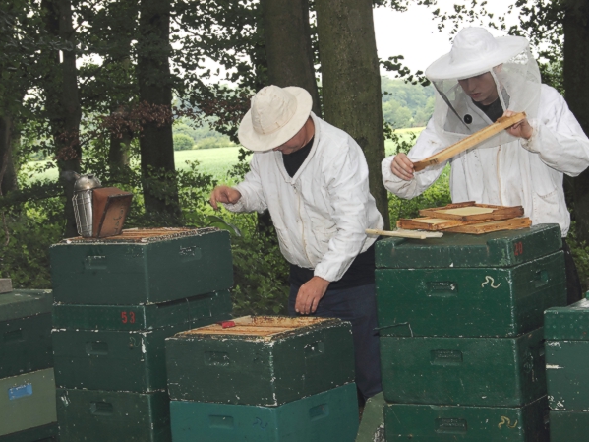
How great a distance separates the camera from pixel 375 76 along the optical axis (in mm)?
5445

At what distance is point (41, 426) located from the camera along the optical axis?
15.1 feet

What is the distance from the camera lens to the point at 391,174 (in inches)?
143

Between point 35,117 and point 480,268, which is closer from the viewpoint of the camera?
point 480,268

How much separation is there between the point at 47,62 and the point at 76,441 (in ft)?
21.4

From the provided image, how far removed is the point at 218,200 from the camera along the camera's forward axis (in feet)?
14.1

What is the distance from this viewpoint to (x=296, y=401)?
3494 mm

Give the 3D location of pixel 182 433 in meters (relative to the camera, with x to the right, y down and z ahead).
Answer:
(-0.46, 0.87, 3.66)

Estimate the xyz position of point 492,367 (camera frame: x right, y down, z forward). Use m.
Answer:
(0.67, 0.50, 3.00)

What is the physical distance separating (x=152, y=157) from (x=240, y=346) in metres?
7.77

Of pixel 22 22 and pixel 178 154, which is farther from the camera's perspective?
pixel 178 154

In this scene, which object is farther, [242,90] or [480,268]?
[242,90]

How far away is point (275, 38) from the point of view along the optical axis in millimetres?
6789

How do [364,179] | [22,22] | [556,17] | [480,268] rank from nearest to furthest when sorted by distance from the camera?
[480,268] < [364,179] < [22,22] < [556,17]

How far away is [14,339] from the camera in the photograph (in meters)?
4.51

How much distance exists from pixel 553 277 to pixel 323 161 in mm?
1161

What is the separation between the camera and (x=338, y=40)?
5355 millimetres

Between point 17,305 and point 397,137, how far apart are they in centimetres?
872

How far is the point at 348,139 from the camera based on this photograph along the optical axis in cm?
404

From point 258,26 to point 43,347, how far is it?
6.68 meters

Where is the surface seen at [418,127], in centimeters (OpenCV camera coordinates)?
(275, -207, 1971)

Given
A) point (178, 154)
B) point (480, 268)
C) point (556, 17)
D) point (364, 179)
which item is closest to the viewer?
point (480, 268)

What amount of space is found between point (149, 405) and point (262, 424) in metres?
0.63
